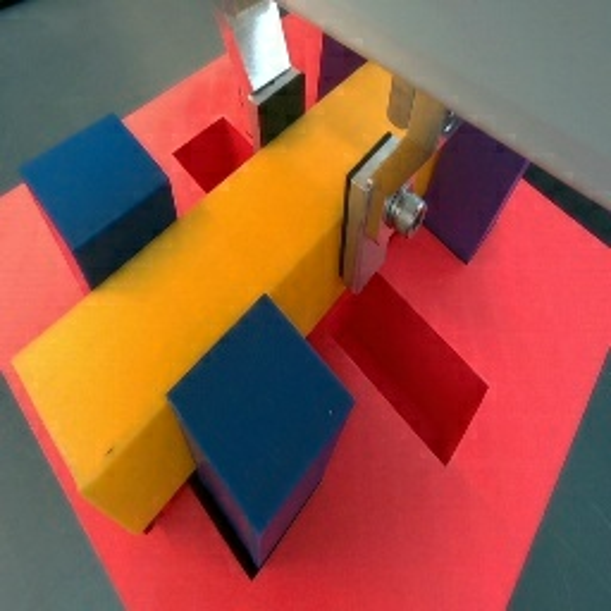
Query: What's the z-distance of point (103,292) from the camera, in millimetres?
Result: 103
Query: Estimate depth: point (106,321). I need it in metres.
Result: 0.099
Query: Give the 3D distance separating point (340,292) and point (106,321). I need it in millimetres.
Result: 85
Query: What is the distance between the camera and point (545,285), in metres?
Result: 0.174
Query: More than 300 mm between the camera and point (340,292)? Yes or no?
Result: no
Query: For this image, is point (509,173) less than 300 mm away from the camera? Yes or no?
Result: yes
